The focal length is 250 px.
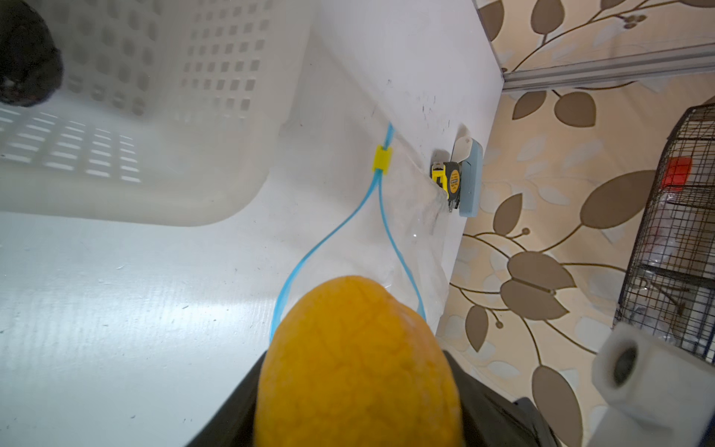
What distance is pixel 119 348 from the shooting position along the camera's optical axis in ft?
0.634

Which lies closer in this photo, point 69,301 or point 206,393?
point 69,301

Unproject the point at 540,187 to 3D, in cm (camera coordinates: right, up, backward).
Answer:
(45.5, 8.3, -61.6)

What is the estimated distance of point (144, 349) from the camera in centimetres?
20.5

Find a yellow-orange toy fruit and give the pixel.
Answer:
(359, 368)

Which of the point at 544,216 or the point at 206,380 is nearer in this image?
the point at 206,380

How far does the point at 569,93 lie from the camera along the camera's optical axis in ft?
1.974

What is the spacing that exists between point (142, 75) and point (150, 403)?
248 millimetres

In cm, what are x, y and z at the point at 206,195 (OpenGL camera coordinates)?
(-7.4, 1.3, -12.2)

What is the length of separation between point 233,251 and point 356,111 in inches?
8.17

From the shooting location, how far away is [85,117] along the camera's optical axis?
0.510 ft

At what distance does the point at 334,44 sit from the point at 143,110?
0.626 feet

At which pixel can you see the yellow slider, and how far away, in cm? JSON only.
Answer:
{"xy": [382, 159], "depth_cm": 36.4}

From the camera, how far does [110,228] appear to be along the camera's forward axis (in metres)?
0.175

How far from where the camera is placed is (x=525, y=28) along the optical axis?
0.518 metres

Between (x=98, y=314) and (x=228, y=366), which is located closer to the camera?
(x=98, y=314)

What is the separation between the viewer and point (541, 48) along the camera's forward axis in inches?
21.91

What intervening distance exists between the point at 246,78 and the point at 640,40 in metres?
0.744

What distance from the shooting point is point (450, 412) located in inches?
2.48
